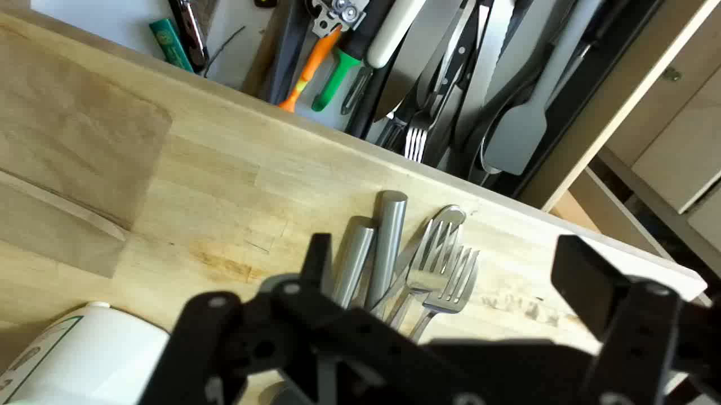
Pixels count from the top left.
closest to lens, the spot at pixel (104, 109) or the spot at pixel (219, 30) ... the spot at pixel (104, 109)
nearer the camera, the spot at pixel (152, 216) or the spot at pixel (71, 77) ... the spot at pixel (71, 77)
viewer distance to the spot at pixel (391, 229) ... 36.6 cm
